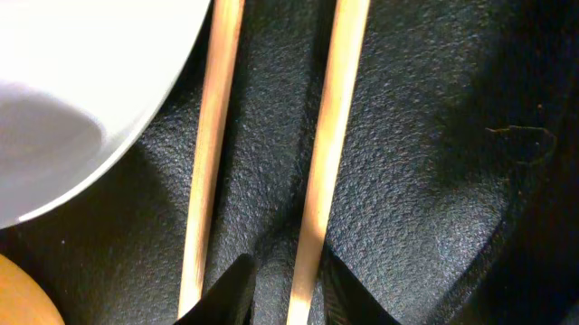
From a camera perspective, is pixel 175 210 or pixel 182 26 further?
pixel 175 210

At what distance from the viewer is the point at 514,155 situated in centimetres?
8.2

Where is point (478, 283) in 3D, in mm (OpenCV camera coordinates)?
(62, 40, 94)

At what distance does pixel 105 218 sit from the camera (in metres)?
0.10

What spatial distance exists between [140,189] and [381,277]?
0.08 m

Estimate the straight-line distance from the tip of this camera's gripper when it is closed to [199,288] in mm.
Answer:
31

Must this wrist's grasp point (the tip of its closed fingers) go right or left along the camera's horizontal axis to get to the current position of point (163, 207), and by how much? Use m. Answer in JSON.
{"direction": "left", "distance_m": 0.040}

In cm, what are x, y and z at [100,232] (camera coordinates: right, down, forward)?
(-6.5, 2.5, 10.1)

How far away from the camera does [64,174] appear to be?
8.6 cm

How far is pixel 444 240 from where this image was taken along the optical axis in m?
0.09

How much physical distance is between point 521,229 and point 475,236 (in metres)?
0.01

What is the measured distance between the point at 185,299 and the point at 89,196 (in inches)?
1.87

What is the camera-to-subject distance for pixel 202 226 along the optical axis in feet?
0.30

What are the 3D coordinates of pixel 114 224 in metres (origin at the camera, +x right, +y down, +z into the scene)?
(-0.059, 0.022, 0.100)

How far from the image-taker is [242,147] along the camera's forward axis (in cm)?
8.8

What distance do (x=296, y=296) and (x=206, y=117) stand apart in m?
0.06

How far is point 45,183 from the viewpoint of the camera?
0.09 metres

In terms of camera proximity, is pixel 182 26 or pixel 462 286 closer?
pixel 182 26

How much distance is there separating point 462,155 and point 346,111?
0.121 ft

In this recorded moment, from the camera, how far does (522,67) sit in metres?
0.08

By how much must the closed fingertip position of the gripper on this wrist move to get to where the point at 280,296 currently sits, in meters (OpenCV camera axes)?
(-0.002, 0.012, 0.007)

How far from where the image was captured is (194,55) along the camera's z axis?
0.08m

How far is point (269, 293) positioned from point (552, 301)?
90 millimetres
